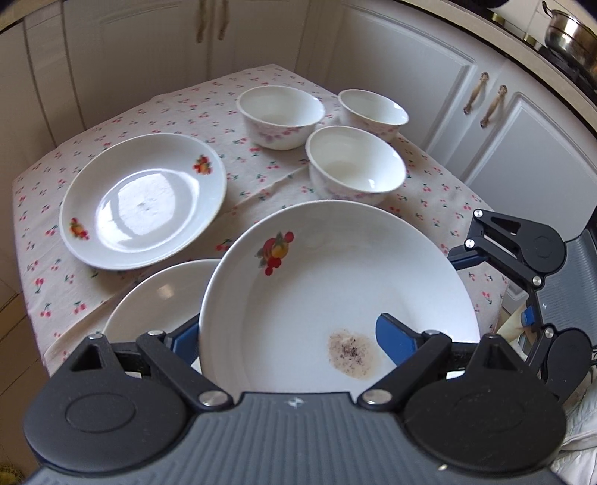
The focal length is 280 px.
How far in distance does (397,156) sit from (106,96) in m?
0.636

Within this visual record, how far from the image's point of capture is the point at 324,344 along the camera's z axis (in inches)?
6.18

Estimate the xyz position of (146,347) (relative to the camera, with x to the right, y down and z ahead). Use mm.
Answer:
(-50, 32, 79)

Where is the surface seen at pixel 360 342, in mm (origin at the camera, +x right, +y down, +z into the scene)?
(39, 55, 160)

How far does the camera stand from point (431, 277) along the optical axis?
0.174m

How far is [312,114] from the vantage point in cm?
33.3

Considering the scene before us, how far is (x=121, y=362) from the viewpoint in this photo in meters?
0.079

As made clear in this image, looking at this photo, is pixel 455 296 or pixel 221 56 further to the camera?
pixel 221 56

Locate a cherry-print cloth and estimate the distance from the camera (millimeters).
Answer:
(428,194), 344 millimeters

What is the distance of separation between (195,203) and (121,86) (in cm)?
50.4

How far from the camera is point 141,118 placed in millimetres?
340

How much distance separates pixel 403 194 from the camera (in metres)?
0.333

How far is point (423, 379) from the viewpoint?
6.6 centimetres

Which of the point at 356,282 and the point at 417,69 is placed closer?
the point at 356,282

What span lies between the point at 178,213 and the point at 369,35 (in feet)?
2.558

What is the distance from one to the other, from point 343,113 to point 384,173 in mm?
118

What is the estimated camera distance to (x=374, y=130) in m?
0.340

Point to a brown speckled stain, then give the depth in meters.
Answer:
(350, 354), 0.155 meters

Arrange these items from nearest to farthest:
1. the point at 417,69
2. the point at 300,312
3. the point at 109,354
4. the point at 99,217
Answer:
the point at 109,354 → the point at 300,312 → the point at 99,217 → the point at 417,69
